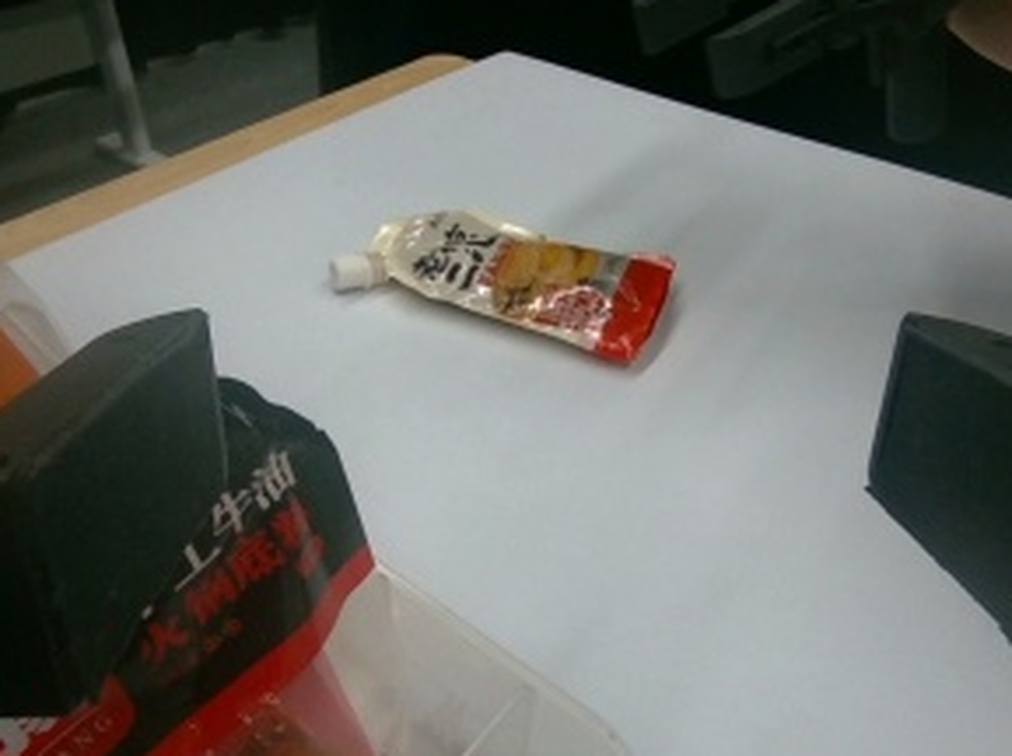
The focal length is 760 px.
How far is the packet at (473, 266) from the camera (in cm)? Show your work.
Actual size ~ 16.1 cm
Edge pixels: (373, 242), (658, 313)
Size in pixels = sqrt((658 - 373)**2 + (313 - 242)**2) = 294 px
Distance = focal length * actual size / size in pixels = 760 * 16.1 / 294 = 41.6 cm
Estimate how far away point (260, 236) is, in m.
0.439
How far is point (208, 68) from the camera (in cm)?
230.2
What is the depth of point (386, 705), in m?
0.233
